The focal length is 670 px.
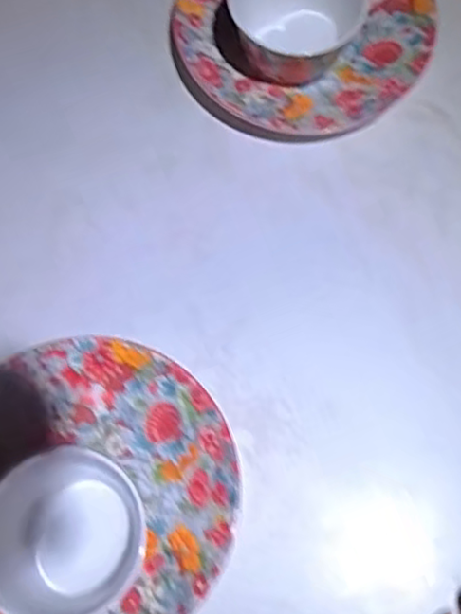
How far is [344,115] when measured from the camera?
0.53m

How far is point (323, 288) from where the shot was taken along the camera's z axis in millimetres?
508

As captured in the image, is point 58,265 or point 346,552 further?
point 58,265

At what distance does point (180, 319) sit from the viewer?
514 millimetres

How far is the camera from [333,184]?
0.53 meters

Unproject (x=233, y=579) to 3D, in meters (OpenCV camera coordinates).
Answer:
(0.002, 0.188, 0.454)

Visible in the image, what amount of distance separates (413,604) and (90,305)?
319 millimetres

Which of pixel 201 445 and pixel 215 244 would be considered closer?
pixel 201 445

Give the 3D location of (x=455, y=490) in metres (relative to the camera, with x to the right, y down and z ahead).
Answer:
(0.160, 0.130, 0.467)

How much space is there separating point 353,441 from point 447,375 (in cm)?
8.5

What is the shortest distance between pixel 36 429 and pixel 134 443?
7.0 cm

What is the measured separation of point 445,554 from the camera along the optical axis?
1.489 feet

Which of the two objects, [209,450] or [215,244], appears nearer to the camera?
[209,450]

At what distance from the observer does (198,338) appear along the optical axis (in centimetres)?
50.6

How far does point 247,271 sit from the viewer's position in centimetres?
52.1

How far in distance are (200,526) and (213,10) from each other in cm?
41.2

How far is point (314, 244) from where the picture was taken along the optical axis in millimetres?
518

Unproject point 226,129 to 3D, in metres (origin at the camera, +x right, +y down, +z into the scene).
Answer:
(-0.003, -0.144, 0.547)

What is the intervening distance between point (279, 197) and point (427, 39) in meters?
0.17

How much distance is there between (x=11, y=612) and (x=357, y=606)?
22.3 cm

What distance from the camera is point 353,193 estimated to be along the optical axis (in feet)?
1.72
